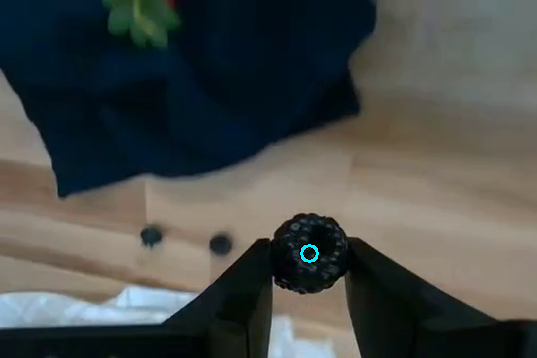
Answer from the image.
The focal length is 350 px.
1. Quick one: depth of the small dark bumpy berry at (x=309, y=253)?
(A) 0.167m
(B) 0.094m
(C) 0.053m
(B) 0.094m
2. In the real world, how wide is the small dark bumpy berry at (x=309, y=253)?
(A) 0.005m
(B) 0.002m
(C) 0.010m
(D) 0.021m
(D) 0.021m
